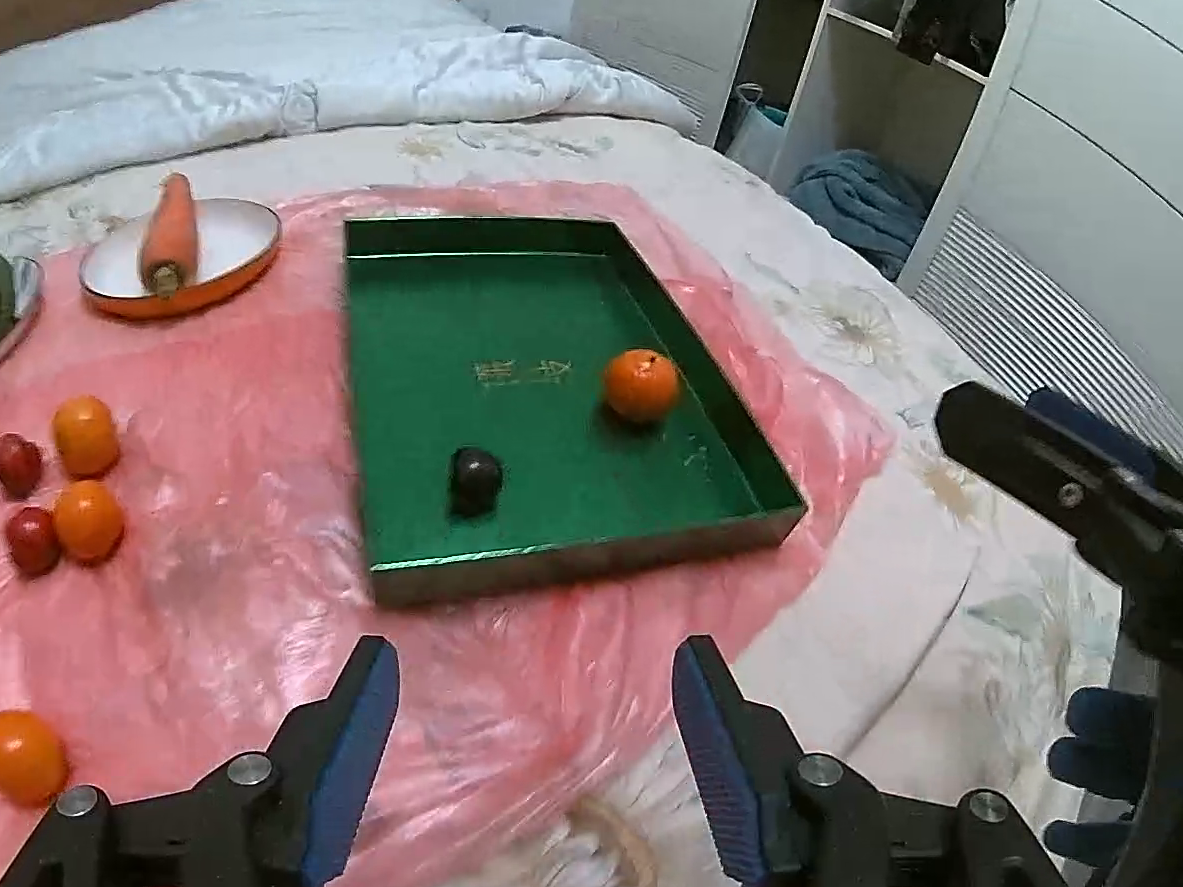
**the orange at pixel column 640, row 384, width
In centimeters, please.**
about 5 cm

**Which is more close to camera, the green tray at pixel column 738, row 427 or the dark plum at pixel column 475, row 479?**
the dark plum

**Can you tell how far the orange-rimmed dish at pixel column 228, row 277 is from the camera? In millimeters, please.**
about 385 mm

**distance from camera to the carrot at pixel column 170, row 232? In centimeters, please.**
about 37 cm

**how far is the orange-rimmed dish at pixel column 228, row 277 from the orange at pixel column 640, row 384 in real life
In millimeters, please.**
about 297 mm

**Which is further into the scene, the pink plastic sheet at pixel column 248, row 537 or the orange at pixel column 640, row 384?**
the orange

